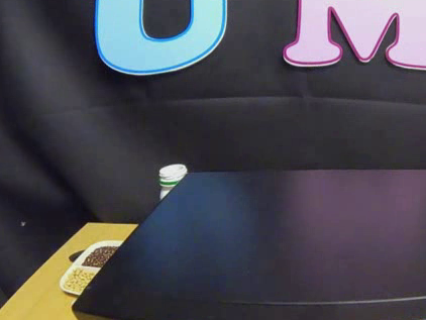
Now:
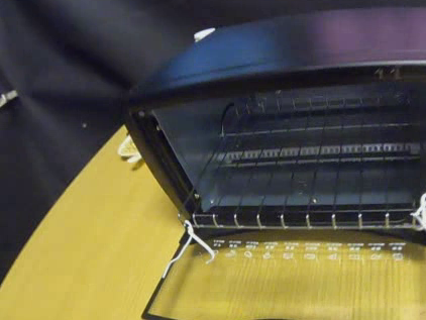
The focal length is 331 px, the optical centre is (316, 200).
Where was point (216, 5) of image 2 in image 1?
[182, 115]
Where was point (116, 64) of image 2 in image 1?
[66, 162]
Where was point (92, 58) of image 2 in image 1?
[42, 148]
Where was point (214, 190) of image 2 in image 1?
out of view
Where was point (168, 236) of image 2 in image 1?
out of view
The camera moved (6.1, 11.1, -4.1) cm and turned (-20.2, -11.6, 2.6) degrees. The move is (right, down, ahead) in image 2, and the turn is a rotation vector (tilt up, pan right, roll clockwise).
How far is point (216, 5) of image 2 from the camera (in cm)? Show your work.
In image 1: (182, 115)
Lens distortion: too large to triangulate
Depth: about 60.3 cm
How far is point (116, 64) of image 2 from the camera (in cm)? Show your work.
In image 1: (66, 162)
Lens distortion: too large to triangulate
Depth: about 69.6 cm
